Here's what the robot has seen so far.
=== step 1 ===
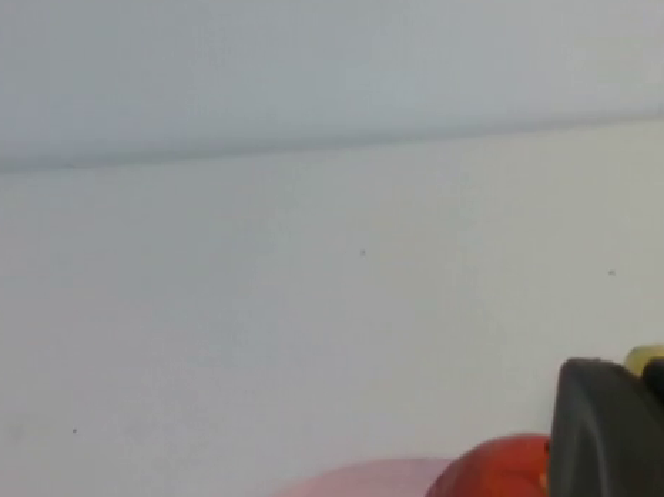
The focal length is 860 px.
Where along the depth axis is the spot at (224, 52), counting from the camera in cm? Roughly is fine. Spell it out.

Sixty-eight centimetres

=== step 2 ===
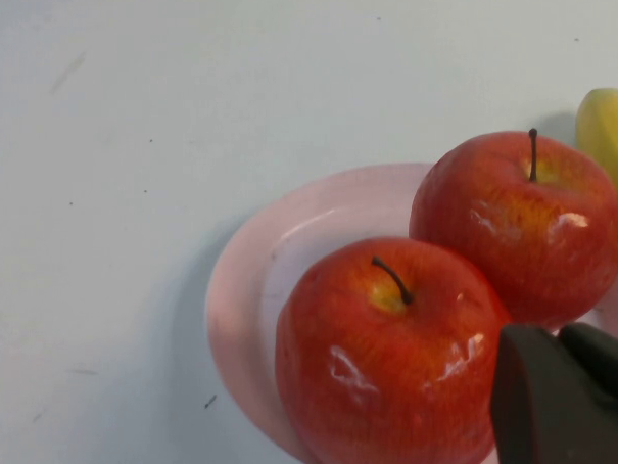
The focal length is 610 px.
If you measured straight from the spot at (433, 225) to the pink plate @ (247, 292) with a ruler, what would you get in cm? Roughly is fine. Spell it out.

Nine centimetres

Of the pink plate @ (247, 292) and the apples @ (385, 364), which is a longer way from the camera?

The pink plate

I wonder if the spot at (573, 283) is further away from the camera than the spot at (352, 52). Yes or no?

No

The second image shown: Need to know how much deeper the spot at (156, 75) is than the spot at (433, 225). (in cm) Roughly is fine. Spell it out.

Twenty-two centimetres

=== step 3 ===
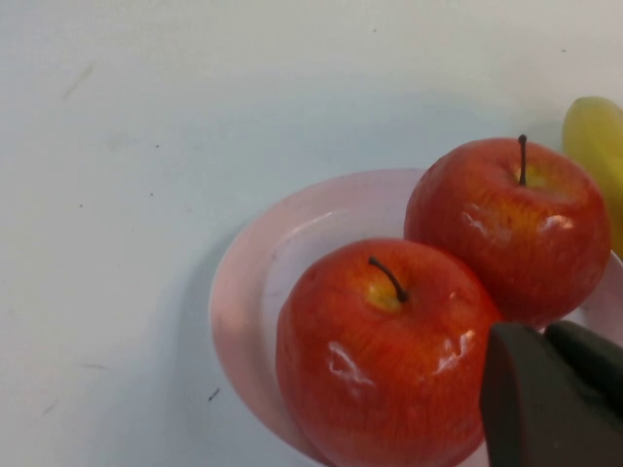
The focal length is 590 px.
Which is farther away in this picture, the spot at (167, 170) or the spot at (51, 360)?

The spot at (167, 170)

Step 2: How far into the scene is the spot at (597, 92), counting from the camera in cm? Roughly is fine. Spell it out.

Thirty-five centimetres

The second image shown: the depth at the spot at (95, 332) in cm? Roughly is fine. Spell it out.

Twenty-eight centimetres

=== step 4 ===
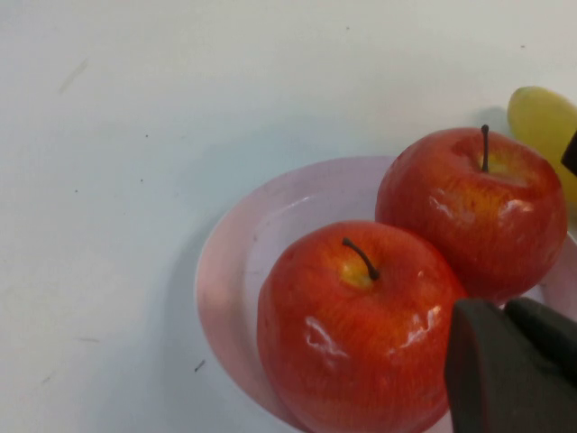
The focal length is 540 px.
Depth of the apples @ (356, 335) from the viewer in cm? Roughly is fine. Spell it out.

Seventeen centimetres

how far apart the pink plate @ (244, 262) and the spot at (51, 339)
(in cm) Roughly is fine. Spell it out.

Ten centimetres

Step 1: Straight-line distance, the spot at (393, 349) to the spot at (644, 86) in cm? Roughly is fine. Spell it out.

Forty centimetres

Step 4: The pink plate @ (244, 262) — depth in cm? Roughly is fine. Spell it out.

Twenty-nine centimetres

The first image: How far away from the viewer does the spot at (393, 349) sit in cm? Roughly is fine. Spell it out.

Forty-six centimetres

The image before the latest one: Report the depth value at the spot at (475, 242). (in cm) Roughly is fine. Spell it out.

Twenty-one centimetres

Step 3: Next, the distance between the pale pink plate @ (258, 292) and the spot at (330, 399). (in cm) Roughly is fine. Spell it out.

Eleven centimetres

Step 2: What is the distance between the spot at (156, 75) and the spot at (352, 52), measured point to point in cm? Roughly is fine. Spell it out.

Fifteen centimetres

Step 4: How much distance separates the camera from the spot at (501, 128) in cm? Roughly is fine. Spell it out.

Thirty-seven centimetres

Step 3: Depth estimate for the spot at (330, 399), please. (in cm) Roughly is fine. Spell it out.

Eighteen centimetres

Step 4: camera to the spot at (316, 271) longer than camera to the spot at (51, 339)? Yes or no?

No

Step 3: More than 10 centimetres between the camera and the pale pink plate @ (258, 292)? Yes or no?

Yes

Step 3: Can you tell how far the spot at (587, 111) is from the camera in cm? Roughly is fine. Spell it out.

Thirty-four centimetres

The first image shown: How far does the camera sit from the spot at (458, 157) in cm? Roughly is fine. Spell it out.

Seventy-two centimetres

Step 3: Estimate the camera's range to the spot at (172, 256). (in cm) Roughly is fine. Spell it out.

Thirty-one centimetres

